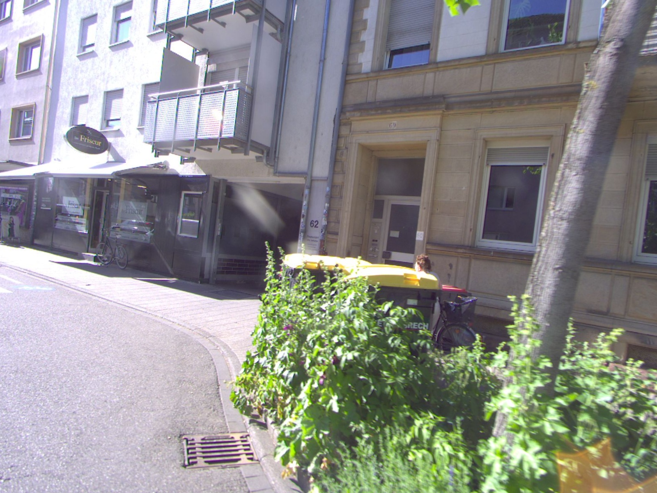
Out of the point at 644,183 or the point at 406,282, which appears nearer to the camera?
the point at 406,282

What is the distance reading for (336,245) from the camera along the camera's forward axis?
334 inches

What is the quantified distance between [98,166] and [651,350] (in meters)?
14.4

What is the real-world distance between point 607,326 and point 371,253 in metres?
4.56

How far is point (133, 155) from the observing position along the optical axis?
13.1 metres

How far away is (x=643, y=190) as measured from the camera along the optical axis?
5.66m

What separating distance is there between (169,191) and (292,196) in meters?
3.74

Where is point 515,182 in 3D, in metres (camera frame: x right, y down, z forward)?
(5.32, -1.76, 11.31)

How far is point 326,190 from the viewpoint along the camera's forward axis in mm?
8788

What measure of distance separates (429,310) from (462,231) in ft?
11.3

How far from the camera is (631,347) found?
5593 millimetres

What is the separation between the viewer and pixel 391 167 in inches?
343

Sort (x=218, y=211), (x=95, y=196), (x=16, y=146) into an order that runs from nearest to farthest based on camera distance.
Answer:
(x=218, y=211) < (x=95, y=196) < (x=16, y=146)

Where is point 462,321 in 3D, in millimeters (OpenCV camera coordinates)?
(1756, 945, 5219)

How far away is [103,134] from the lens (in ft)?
46.5

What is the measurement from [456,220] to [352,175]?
2340mm

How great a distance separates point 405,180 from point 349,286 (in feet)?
17.9

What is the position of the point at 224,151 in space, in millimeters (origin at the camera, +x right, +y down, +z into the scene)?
(-2403, -2117, 9628)

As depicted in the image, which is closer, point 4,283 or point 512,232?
point 4,283

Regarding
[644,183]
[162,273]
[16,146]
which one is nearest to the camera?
[644,183]

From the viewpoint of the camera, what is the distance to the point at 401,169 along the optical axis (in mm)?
8595

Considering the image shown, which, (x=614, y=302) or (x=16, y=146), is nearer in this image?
(x=614, y=302)

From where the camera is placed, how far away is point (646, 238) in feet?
18.6
